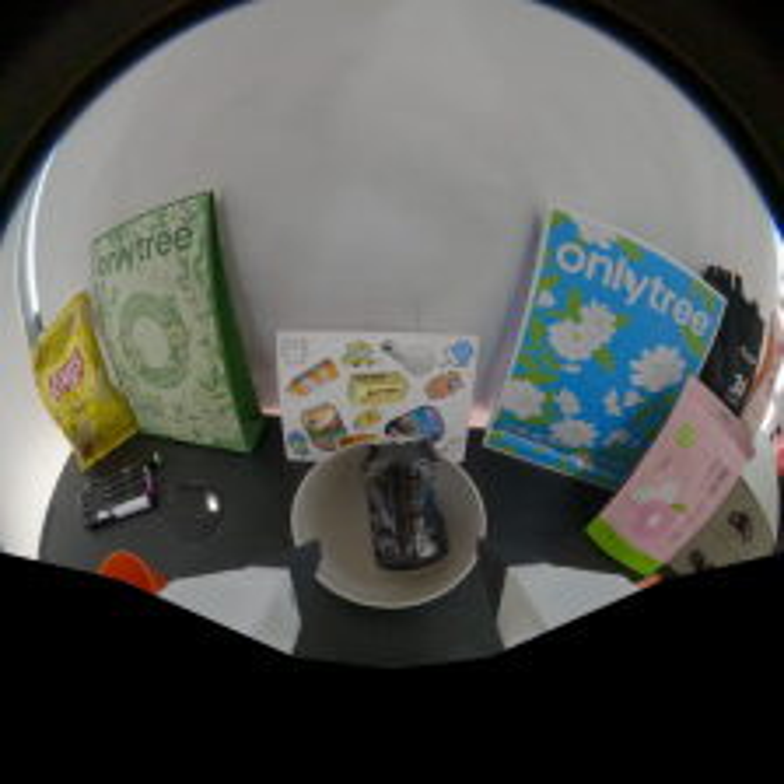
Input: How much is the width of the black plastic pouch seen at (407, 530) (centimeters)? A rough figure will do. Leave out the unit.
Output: 4
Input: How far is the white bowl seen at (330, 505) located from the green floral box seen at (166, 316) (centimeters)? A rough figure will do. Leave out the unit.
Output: 25
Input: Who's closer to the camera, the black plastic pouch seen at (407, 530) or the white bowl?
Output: black plastic pouch
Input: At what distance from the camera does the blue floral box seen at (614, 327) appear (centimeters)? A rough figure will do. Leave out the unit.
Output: 21
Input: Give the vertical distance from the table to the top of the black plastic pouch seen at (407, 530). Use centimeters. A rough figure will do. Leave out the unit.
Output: 11
